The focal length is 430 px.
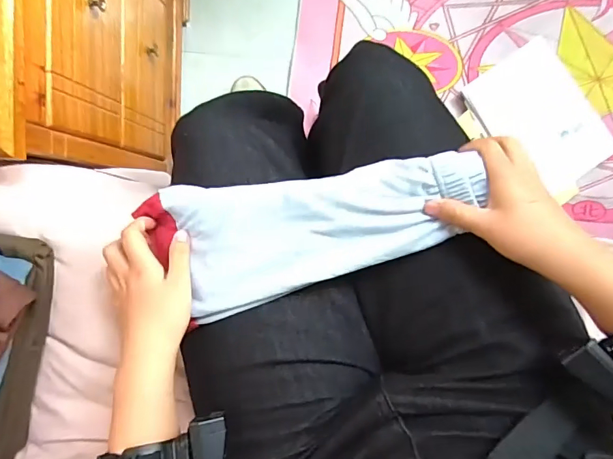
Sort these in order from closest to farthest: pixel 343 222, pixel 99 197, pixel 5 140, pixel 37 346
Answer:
pixel 343 222 → pixel 5 140 → pixel 37 346 → pixel 99 197

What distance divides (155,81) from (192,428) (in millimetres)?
677

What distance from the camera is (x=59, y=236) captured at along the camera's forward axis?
50.2 cm

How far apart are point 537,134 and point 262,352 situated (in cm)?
83.5

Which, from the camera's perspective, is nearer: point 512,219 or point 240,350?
point 512,219

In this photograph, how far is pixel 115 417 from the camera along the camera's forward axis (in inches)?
14.17

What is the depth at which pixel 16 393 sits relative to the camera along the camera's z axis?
0.487 metres

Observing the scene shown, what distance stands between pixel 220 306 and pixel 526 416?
0.273m

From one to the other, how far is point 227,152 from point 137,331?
0.199 meters

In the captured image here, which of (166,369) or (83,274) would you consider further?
(83,274)

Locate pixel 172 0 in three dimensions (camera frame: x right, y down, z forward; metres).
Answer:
(-0.274, -0.469, 0.890)

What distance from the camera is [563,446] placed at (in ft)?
1.141

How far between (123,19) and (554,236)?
0.713 metres

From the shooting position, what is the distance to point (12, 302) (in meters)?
0.442

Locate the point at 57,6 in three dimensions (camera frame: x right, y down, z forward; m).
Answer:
(-0.313, -0.281, 0.547)

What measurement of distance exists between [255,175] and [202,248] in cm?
9.6

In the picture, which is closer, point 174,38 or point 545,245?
point 545,245

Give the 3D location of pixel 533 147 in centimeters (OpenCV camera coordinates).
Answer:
(49.3, -17.9, 94.4)

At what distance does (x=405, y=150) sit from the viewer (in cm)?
42.9

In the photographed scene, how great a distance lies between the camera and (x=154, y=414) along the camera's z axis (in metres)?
0.358

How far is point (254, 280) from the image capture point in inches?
15.65

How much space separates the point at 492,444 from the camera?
328 millimetres

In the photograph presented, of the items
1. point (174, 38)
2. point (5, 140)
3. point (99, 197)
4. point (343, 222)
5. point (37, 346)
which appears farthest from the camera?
point (174, 38)
